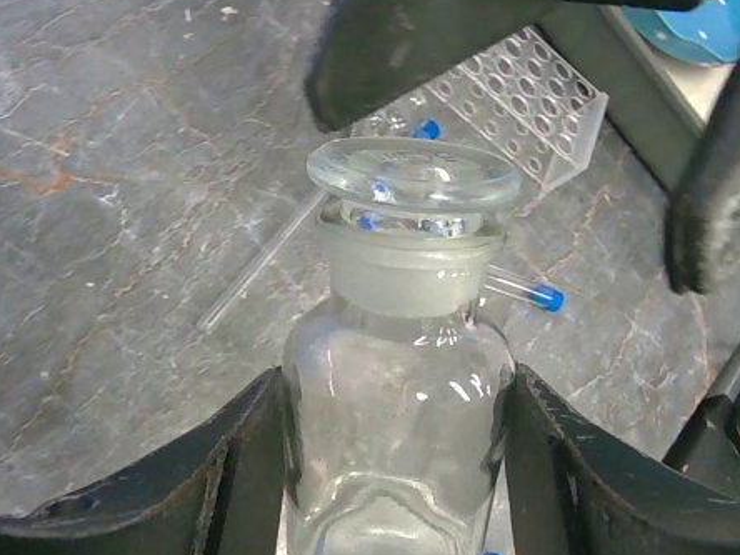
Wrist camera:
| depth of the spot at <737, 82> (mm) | 68 |
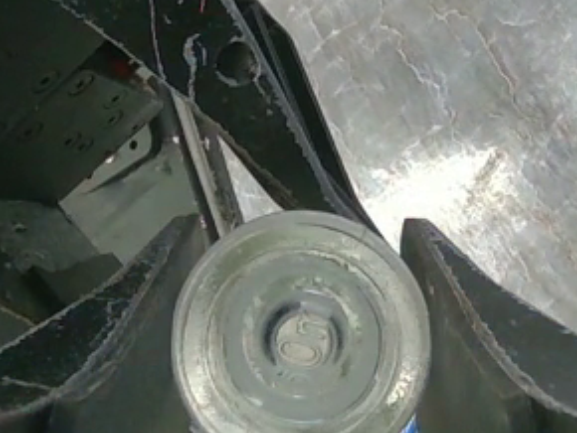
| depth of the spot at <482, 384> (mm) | 77 |
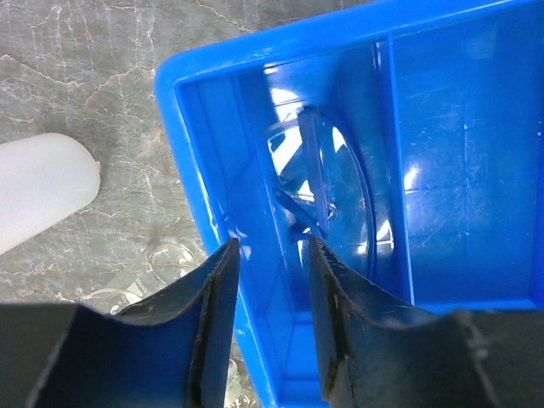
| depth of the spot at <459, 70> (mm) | 176 |
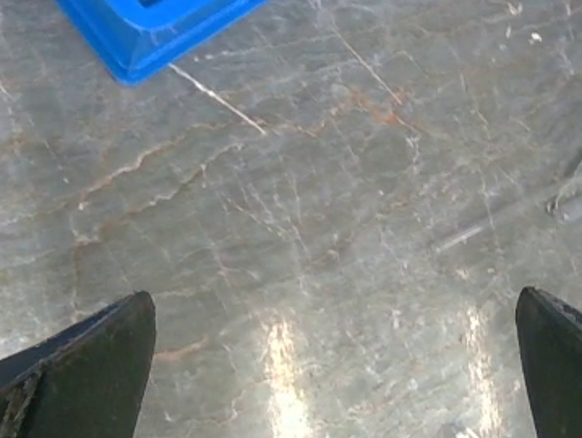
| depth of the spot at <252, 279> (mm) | 339 |
